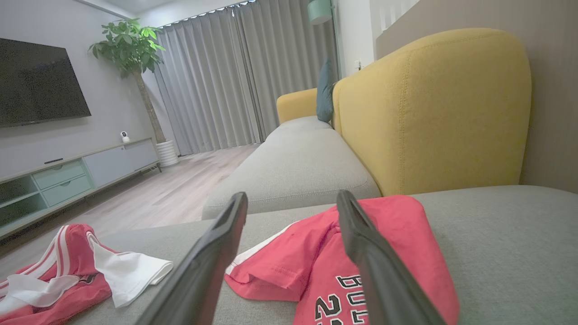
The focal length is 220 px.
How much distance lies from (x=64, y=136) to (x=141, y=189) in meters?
0.91

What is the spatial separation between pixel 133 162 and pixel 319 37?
304.3 cm

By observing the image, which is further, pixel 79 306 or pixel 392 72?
pixel 392 72

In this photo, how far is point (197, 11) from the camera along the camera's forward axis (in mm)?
3239

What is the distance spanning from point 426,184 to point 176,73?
4.15 meters

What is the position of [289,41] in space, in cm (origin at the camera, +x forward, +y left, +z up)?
(332.2, -0.7, 208.5)

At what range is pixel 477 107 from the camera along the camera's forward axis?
45.9cm

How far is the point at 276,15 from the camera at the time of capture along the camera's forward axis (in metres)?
3.23

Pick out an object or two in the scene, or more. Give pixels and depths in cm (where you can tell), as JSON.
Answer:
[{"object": "television", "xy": [40, 84]}, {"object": "potted plant", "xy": [129, 41], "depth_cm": 264.0}, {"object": "low cabinet", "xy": [67, 176], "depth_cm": 187.3}]

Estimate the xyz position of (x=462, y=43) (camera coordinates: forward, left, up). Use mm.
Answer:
(444, -357, 283)

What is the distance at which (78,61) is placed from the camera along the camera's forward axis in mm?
2380

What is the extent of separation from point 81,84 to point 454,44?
3.40m

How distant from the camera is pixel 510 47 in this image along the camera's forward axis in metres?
0.43

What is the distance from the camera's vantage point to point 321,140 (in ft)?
3.80

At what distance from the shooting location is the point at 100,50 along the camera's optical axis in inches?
102.47

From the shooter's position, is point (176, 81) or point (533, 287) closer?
point (533, 287)

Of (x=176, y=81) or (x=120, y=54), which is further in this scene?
(x=176, y=81)

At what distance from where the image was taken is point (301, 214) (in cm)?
44.3
